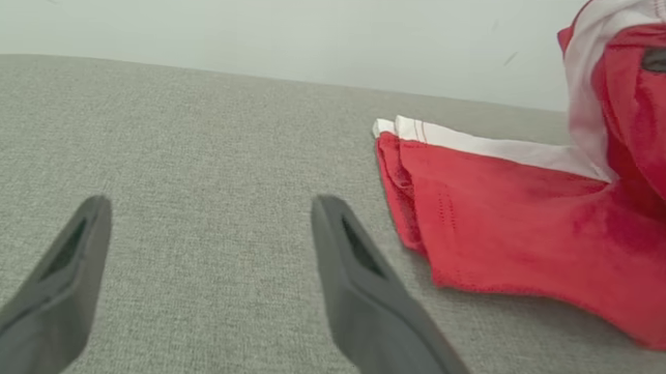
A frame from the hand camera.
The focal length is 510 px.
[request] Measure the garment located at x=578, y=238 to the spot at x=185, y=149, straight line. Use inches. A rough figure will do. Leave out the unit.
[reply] 8
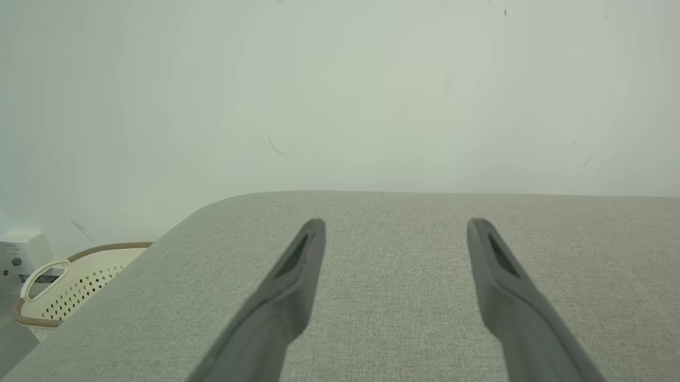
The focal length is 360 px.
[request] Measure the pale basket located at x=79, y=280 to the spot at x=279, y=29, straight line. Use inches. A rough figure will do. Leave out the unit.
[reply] 25
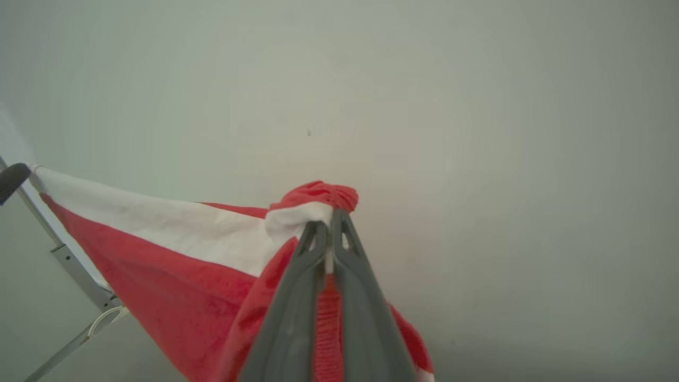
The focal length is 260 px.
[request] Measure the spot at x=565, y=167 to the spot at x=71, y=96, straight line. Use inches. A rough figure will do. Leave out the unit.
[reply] 25
